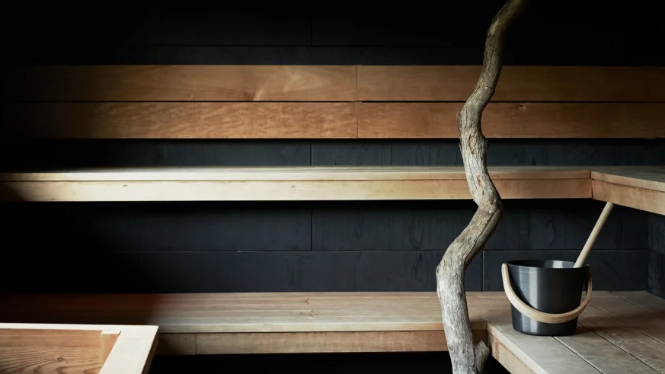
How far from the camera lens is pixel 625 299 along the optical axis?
343 cm

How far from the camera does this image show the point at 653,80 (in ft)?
11.6

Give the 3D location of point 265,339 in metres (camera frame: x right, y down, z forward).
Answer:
(-0.23, 0.53, 2.91)

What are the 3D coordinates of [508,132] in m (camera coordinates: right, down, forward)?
(0.72, -0.22, 3.48)

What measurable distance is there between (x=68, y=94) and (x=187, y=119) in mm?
494

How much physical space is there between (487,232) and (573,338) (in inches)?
17.4

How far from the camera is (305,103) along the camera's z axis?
3428mm

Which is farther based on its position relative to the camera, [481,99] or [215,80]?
[215,80]

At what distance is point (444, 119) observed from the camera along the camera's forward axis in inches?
136

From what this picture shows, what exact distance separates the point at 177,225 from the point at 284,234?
1.47 ft

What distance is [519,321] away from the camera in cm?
283

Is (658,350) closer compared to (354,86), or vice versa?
(658,350)

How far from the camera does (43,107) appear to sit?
11.1ft

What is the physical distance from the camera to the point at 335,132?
3444 mm

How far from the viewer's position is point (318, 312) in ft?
10.1

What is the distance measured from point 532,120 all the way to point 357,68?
75cm

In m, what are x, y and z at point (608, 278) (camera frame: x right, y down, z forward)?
(1.17, 0.39, 3.60)

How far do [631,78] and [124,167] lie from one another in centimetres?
212

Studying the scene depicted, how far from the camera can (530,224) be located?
355 cm

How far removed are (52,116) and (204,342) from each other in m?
1.19
